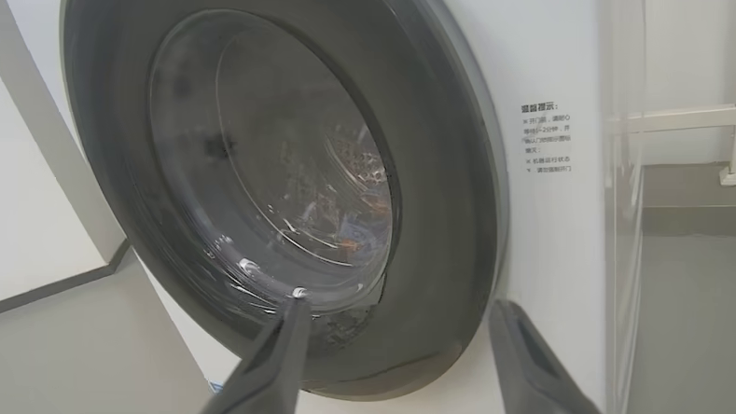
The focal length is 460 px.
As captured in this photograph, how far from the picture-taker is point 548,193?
1.066 feet

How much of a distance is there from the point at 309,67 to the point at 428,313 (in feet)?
0.79

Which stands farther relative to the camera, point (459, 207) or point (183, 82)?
point (183, 82)

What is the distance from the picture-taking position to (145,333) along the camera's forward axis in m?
1.28

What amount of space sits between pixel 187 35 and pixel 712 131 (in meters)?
1.21

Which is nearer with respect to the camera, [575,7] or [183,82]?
[575,7]

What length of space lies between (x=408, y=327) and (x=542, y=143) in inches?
7.62

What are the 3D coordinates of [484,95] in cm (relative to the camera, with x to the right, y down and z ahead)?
(7.6, -7.3, 31.5)

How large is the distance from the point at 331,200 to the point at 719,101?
106.8 cm

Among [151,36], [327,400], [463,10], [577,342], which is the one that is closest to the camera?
[463,10]

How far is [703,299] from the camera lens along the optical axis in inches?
32.07

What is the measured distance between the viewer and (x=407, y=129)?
328 mm

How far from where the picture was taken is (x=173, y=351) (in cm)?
114.0

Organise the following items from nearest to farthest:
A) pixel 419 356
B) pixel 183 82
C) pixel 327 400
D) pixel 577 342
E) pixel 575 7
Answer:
pixel 575 7
pixel 577 342
pixel 419 356
pixel 183 82
pixel 327 400

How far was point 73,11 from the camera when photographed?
0.42 m

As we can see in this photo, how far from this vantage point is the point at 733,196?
996 millimetres

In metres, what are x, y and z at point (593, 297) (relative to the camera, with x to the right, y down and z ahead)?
(0.172, 0.069, 0.338)

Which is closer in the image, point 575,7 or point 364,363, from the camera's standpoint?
point 575,7

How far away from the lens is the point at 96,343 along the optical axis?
130.7cm

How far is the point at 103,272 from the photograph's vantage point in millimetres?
1882

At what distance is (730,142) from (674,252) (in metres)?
0.34

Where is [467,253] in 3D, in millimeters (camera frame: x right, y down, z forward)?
(73, 34, 337)

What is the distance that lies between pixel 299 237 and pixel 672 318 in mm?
695
